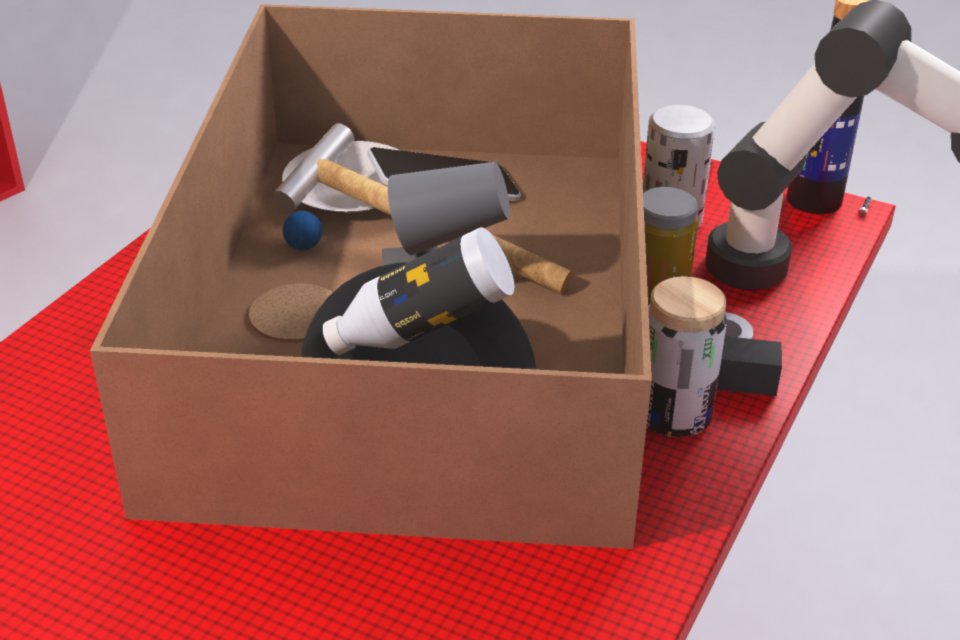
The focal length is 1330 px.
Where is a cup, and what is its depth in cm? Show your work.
Location: (446, 204)
Edge pixels: (392, 217), (505, 189)
Span in the image = √((505 − 392)² + (217 − 189)²) = 116 px
True span ≈ 10.6 cm
Depth = focal length × true span ÷ span in the image = 1330 × 10.6 ÷ 116 = 121.5 cm
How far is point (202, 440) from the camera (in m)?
0.999
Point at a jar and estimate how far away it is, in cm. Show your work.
Location: (684, 354)
Edge pixels: (685, 436), (688, 277)
Span in the image = √((688 − 685)² + (436 − 277)²) = 159 px
True span ≈ 13.6 cm
Depth = focal length × true span ÷ span in the image = 1330 × 13.6 ÷ 159 = 113.8 cm
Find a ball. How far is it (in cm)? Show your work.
Location: (302, 230)
Edge pixels: (283, 230), (321, 230)
Span in the image = 321 − 283 = 38 px
True span ≈ 3.8 cm
Depth = focal length × true span ÷ span in the image = 1330 × 3.8 ÷ 38 = 133.0 cm
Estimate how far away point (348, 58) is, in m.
1.457
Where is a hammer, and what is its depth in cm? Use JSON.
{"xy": [377, 197], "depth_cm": 133.5}
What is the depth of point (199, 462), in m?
1.014
